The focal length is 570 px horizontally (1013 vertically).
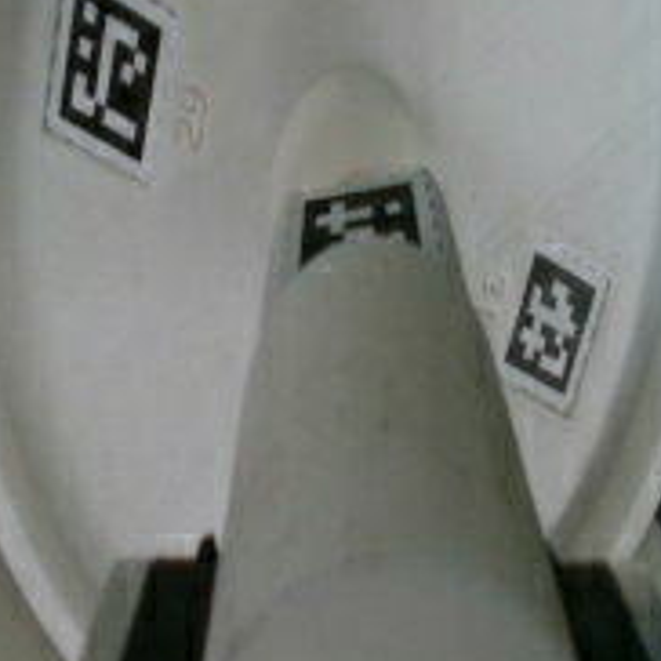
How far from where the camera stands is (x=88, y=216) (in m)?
0.139

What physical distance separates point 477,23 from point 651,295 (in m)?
0.067

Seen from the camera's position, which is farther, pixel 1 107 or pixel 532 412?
pixel 532 412

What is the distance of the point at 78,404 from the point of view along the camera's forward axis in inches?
5.85

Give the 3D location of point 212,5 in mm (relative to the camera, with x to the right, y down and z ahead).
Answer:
(-27, -43, 132)

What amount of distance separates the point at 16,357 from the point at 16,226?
0.019 metres

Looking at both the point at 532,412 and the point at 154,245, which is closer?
the point at 154,245

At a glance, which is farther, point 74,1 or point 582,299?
point 582,299

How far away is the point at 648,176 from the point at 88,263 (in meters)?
0.145

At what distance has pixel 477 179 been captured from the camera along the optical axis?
0.485ft

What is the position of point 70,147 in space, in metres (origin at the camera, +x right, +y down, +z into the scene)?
(-0.061, -0.024, 0.135)

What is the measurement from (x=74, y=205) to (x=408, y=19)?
3.32 inches

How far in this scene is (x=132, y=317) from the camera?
0.478ft

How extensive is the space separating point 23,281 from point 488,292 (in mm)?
118

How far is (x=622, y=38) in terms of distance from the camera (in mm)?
144

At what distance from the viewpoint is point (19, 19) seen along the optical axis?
12.8cm

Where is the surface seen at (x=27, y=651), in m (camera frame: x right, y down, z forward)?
(-0.080, 0.048, 0.155)

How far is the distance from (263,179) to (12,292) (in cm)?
6.2

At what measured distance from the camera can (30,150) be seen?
13.4cm

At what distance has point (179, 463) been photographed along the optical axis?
0.156 m

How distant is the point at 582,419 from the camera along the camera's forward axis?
166 mm
